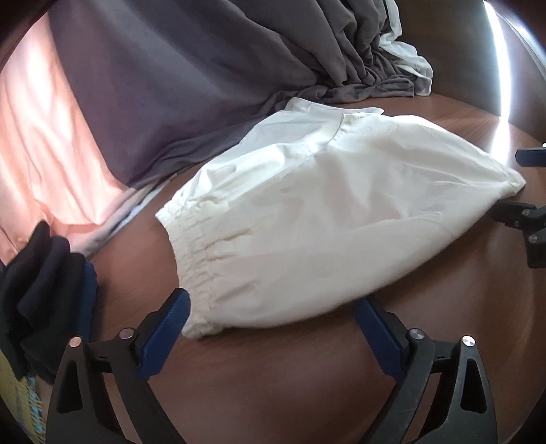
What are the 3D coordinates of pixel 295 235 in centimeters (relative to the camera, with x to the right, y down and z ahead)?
(1.8, 0.5, 16.7)

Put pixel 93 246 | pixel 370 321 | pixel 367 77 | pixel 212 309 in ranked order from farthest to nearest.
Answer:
1. pixel 367 77
2. pixel 93 246
3. pixel 212 309
4. pixel 370 321

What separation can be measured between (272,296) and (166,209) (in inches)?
9.18

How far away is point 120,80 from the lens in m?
0.23

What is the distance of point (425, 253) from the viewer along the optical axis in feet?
0.35

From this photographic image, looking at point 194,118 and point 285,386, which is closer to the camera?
point 285,386

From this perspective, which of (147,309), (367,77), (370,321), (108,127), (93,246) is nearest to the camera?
(370,321)

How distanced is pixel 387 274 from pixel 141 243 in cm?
31.5

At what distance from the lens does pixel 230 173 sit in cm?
26.6

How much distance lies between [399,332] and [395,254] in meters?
0.05

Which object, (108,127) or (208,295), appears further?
(108,127)

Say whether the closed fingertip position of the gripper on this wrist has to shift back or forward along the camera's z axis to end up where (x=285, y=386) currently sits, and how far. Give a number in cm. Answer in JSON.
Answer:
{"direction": "back", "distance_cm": 2.8}

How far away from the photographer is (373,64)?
1.189 feet

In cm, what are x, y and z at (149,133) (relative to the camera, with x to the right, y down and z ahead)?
(-23.4, -18.2, 32.3)

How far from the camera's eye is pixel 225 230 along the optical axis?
200 mm

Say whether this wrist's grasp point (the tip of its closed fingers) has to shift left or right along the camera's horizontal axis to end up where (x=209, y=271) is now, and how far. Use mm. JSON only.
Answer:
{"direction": "left", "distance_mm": 52}

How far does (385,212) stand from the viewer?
148mm

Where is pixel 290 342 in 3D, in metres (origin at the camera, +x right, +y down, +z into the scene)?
(0.011, 0.072, 0.122)

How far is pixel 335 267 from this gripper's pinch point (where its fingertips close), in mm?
41

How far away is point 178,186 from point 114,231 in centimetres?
17.8

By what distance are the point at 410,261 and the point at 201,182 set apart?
0.858 feet

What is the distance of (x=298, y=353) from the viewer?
0.12 m

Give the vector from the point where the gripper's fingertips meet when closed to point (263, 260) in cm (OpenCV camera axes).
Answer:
(-0.6, -1.3, 2.1)

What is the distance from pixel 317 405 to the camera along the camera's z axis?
8.7cm

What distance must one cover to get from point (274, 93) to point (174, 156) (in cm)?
27.9

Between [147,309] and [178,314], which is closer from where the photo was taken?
[178,314]

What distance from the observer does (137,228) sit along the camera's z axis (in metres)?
0.32
